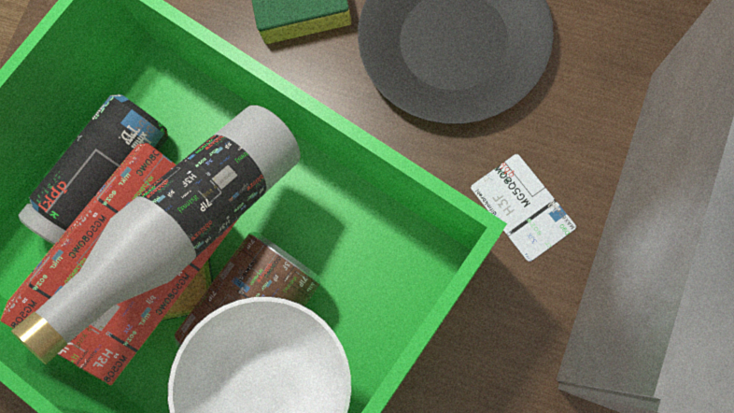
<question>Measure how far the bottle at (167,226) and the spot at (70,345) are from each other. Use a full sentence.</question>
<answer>The real-world distance between the bottle at (167,226) and the spot at (70,345) is approximately 12.5cm.</answer>
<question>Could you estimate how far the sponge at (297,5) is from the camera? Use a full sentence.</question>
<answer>The distance from the camera to the sponge at (297,5) is 61.9cm.</answer>
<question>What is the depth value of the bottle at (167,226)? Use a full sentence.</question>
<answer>In camera coordinates, the bottle at (167,226) has a depth of 44.7cm.</answer>
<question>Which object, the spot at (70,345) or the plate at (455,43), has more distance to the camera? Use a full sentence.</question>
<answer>Comparing how far the spot at (70,345) and the plate at (455,43) are from the camera, the farther is the plate at (455,43).</answer>
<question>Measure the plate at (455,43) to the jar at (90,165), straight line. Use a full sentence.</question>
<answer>The estimated distance from the jar at (90,165) to the plate at (455,43) is 35.0cm.</answer>
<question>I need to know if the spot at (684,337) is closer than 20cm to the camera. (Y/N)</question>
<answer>N</answer>
